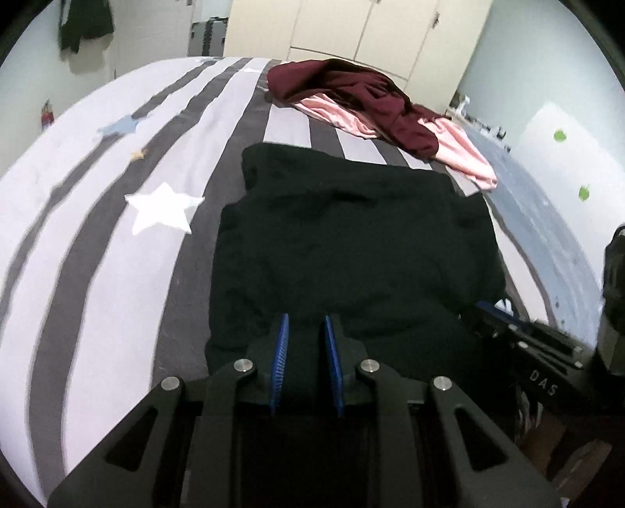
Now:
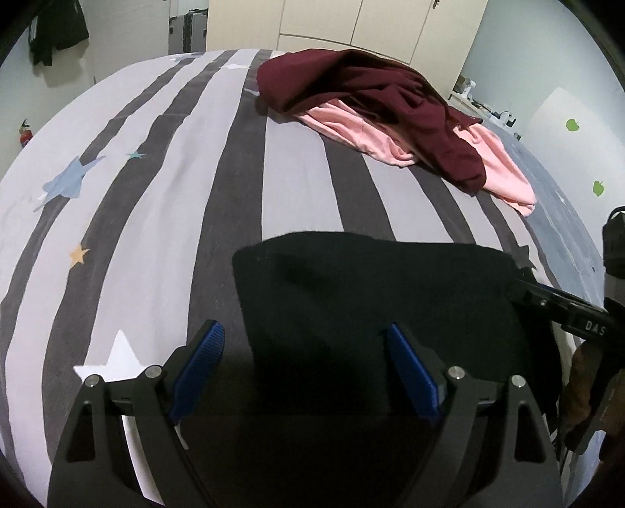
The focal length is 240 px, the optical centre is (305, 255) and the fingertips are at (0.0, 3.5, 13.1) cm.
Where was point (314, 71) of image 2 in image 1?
[307, 74]
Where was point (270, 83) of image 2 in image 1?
[275, 80]
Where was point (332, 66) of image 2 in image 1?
[320, 70]
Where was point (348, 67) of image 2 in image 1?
[330, 71]
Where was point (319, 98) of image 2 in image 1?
[309, 92]
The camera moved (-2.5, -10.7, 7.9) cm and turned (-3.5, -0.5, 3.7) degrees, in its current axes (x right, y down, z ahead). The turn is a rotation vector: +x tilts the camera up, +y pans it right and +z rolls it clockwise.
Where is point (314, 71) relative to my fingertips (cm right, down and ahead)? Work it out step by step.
Same point in image 1: (307, 74)
Lens distortion: too large to triangulate
Depth ≈ 20.9 cm
Right of the camera ≈ 1.0 cm
Down from the camera ≈ -20.5 cm
Offset = (right, down, depth) - fingertips = (1.0, -20.5, 20.9) - (0.0, 3.5, 13.1) = (1.0, -24.0, 7.8) cm
Would the fingertips close on that exact spot? no
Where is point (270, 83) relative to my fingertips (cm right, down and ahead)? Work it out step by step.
Same point in image 1: (275, 80)
Lens distortion: too large to triangulate
Depth ≈ 22.8 cm
Right of the camera ≈ -4.1 cm
Down from the camera ≈ -20.4 cm
Offset = (right, down, depth) - fingertips = (-4.1, -20.4, 22.8) - (0.0, 3.5, 13.1) = (-4.1, -23.9, 9.7) cm
Would the fingertips close on that exact spot? no
